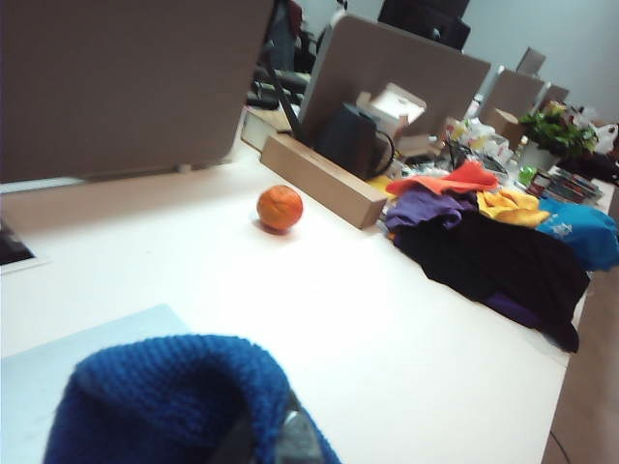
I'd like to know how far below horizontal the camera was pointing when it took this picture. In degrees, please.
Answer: 27 deg
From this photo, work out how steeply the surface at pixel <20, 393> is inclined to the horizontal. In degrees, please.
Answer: 1 deg
